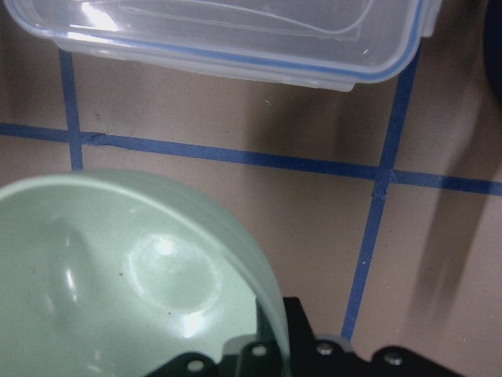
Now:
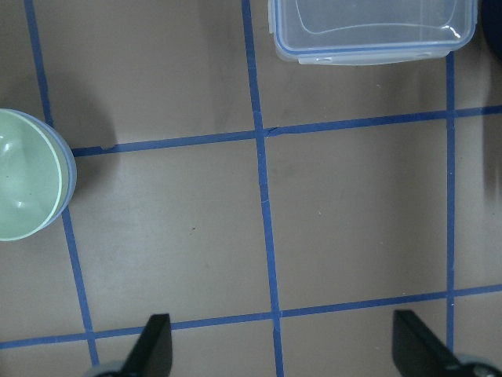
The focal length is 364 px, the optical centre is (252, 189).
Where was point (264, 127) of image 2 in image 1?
[82, 130]
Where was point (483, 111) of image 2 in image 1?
[443, 183]
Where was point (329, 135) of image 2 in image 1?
[179, 163]
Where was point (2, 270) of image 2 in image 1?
out of view
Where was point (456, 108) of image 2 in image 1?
[395, 167]
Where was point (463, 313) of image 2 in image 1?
out of view
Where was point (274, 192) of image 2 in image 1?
hidden
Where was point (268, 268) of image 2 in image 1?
hidden
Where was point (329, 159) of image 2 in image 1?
hidden
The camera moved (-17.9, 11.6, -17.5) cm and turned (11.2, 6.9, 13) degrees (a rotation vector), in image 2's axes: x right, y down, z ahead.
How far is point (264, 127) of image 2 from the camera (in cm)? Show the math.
Match in image 1: (82, 130)
Lens distortion: small
Corrected for the turn = (82, 130) rotated by (-11.2, -6.9, -13) degrees = (24, 247)
Disparity in x = 24 - 264 = -240 px
Pixels from centre = 24 - 252 = -228 px
Depth = (focal length * move right - pixels from centre * move ahead) / disparity = (364 * (-17.9) - (-228) * (-17.5)) / (-240) = (-6515.6 - 3990) / (-240) = -10505.6 / (-240) = 43.8 cm
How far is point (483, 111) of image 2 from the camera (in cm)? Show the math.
Match in image 1: (443, 183)
Lens distortion: small
Corrected for the turn = (443, 183) rotated by (-11.2, -6.9, -13) degrees = (393, 216)
Disparity in y = 216 - 111 = 105 px
Pixels from centre = 216 - 189 = 27 px
Depth = (focal length * move down - pixels from centre * move ahead) / disparity = (364 * 11.6 - 27 * (-17.5)) / 105 = (4222.4 - (-472.5)) / 105 = 4694.9 / 105 = 44.7 cm
